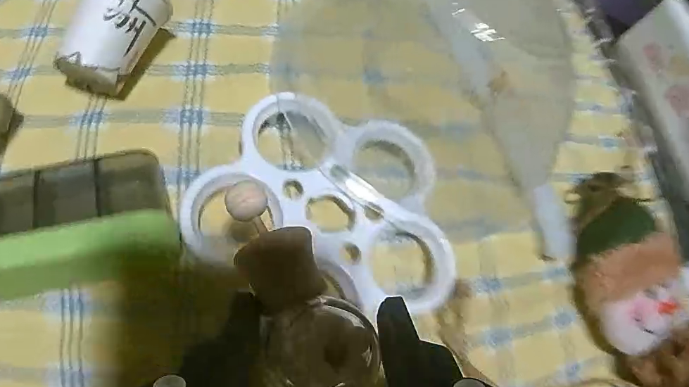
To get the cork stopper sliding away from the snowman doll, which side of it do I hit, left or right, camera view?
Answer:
Right
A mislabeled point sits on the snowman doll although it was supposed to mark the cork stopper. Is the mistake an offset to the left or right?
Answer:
Right
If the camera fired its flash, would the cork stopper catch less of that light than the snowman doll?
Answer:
No
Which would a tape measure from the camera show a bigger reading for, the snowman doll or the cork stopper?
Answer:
The snowman doll
